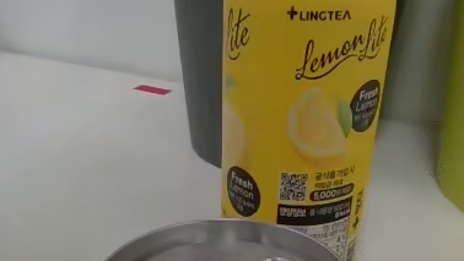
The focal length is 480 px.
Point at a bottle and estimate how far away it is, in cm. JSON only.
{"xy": [307, 26], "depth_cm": 15.2}
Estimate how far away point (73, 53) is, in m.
0.65
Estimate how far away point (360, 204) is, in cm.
19.9
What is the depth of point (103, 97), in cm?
53.6
